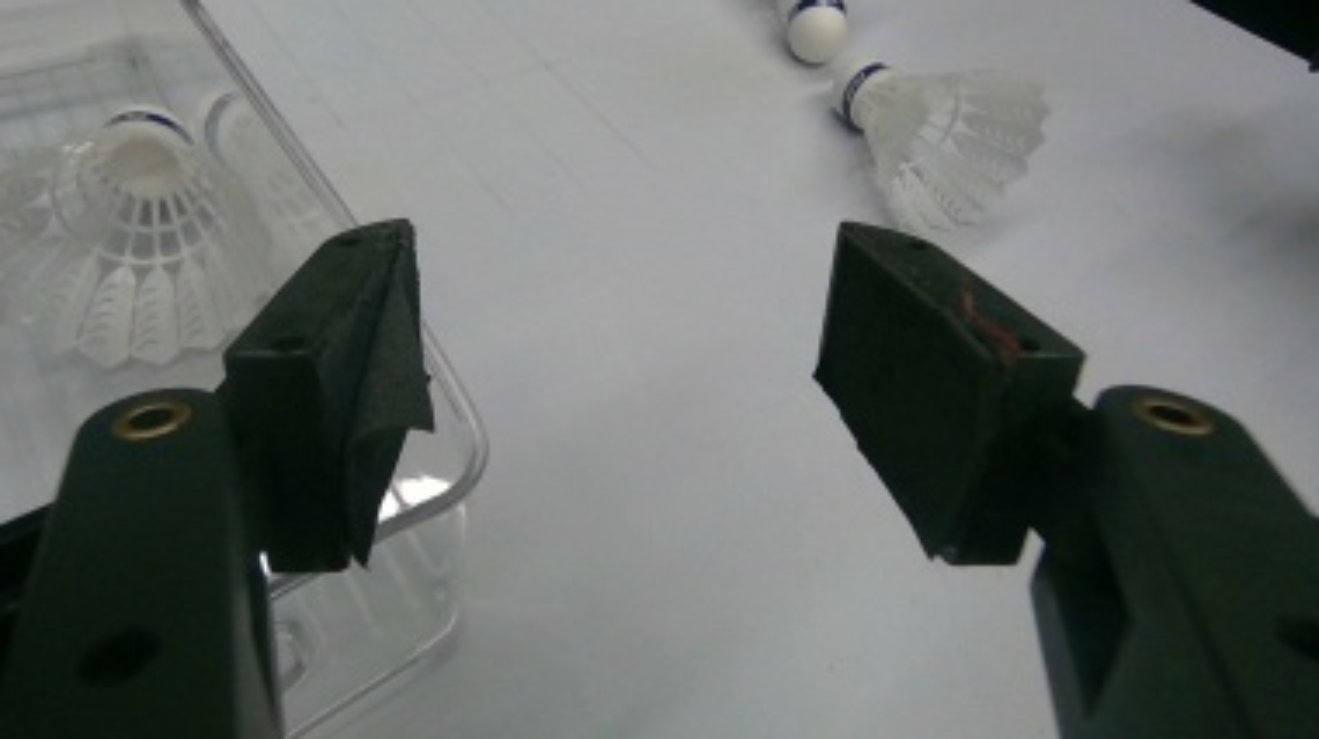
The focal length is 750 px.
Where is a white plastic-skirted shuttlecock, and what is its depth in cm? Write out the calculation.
Position in the image: (119, 251)
Edge pixels: (29, 328), (212, 163)
Span in pixels = √((212 - 29)² + (328 - 163)²) = 246 px
Actual span ≈ 6.6 cm
Depth = focal length × actual span / span in pixels = 750 × 6.6 / 246 = 20.1 cm
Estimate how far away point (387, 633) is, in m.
0.167
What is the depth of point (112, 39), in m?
0.281
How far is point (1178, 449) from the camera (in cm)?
6.7
